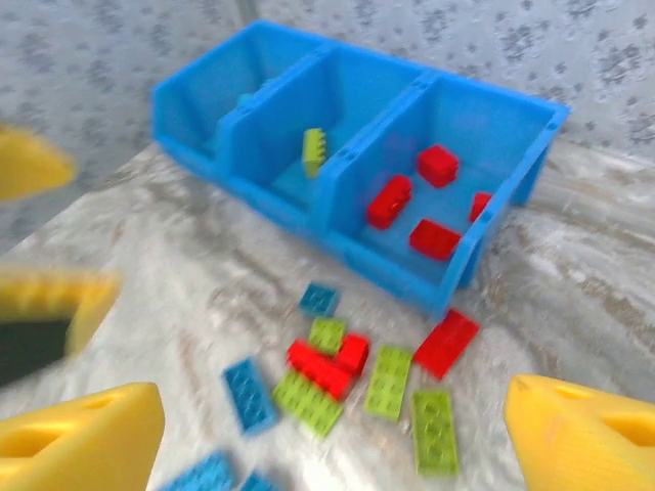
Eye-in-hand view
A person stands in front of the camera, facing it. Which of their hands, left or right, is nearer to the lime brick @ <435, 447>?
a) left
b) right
a) left
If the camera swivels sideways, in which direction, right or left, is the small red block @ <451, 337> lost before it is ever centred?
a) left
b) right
a) left
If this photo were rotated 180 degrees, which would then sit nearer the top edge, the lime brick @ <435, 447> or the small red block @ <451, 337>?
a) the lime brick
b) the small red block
a) the lime brick
